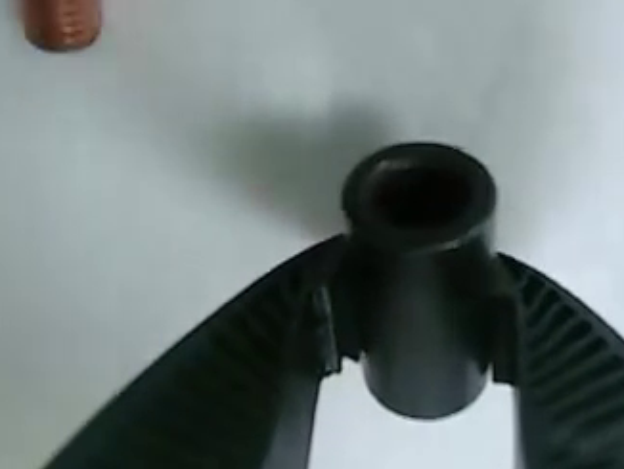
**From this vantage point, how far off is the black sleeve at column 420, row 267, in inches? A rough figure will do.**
4

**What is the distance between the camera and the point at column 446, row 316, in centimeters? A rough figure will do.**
11

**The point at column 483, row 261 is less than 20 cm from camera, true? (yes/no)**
Yes.

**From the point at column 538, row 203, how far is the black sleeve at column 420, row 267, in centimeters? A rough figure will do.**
2

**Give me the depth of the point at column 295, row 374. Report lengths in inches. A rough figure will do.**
4

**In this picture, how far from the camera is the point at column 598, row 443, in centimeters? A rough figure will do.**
9

